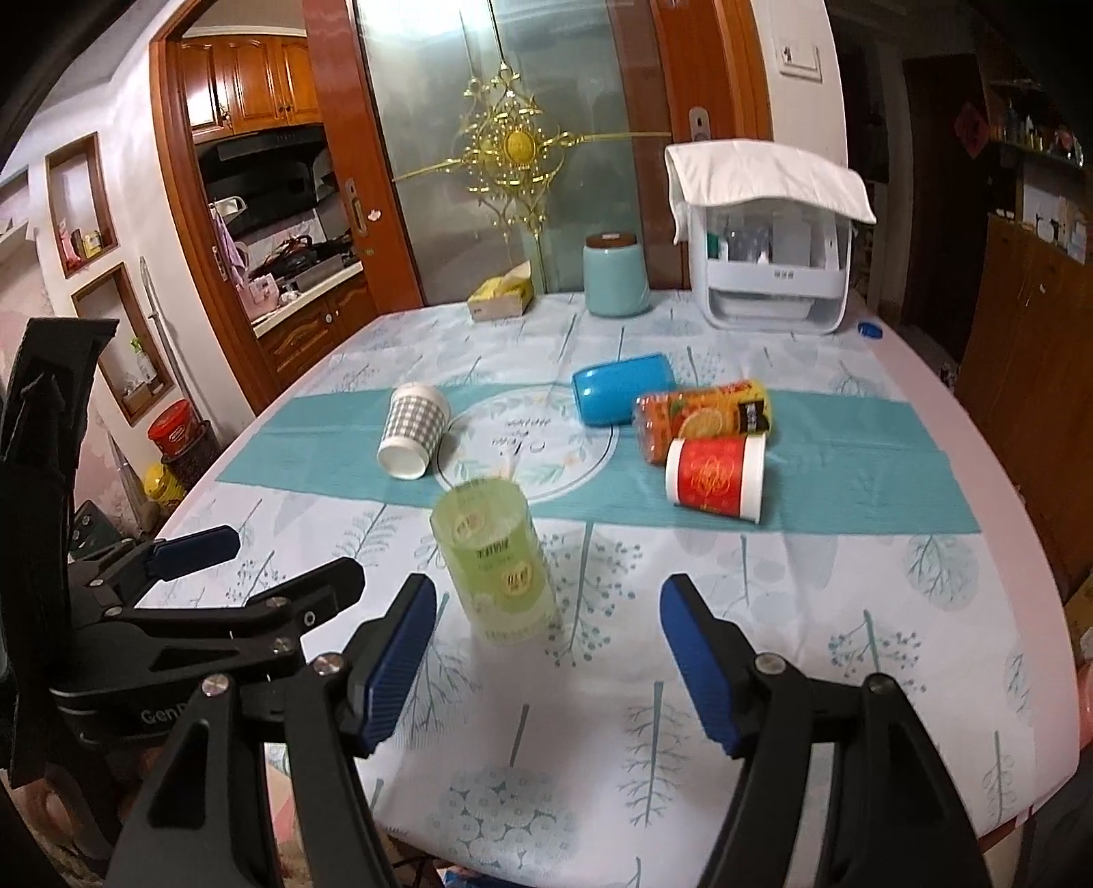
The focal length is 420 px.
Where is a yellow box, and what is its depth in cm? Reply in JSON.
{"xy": [503, 297], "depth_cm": 71.0}
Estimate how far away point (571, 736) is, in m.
0.216
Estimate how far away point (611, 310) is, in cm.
65.7
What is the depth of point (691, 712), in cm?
21.4
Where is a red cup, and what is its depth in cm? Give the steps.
Location: (708, 473)
Endpoints: (711, 512), (717, 438)
Apparent size = sqrt((717 - 711)^2 + (512 - 438)^2) = 74 px
Actual size ≈ 5.7 cm
Distance = focal length * actual size / apparent size = 420 * 5.7 / 74 = 32.4 cm
